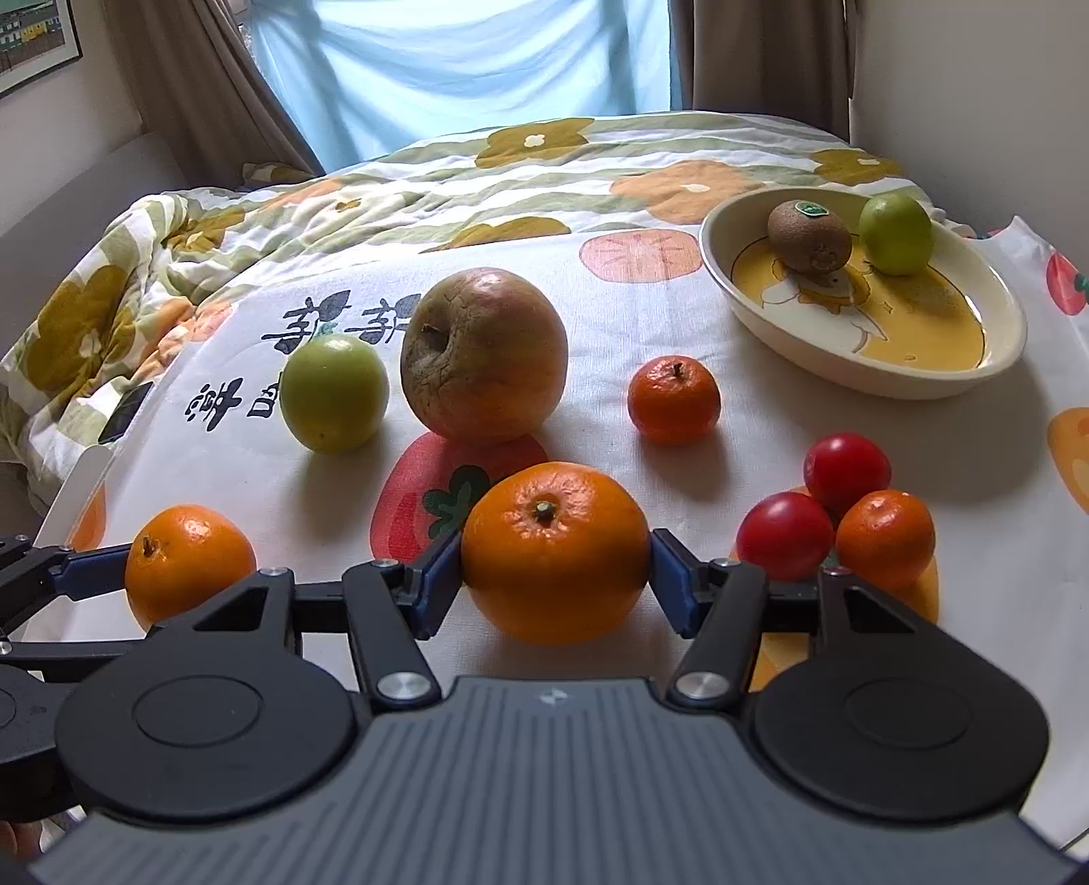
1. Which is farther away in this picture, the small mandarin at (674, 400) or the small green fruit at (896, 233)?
The small green fruit.
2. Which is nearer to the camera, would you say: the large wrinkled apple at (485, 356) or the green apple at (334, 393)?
The large wrinkled apple.
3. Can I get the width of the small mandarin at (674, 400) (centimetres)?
About 3.9 cm.
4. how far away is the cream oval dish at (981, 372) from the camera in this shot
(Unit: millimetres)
About 163 mm.
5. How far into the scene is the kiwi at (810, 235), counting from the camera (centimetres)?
About 24.7 cm.
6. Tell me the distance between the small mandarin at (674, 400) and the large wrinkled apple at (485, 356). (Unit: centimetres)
About 7.5 cm.
